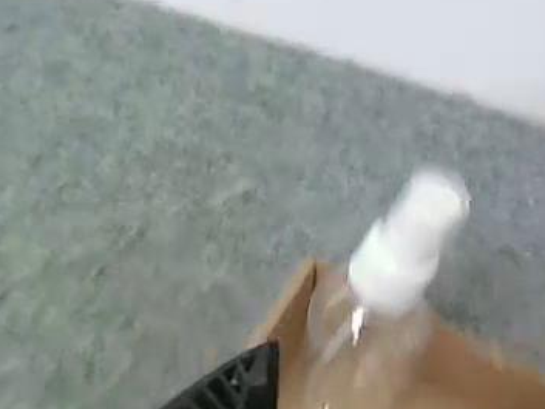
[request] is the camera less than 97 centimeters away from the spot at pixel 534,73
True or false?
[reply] true
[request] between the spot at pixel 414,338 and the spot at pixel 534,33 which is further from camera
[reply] the spot at pixel 534,33
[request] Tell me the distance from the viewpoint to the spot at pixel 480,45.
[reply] approx. 48.8 centimeters
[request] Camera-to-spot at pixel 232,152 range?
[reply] approx. 46.1 centimeters
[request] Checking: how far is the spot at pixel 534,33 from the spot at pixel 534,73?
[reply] approx. 3.5 centimeters
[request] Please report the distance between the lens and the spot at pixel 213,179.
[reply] approx. 44.6 centimeters
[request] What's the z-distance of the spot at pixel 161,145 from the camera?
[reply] approx. 46.0 centimeters
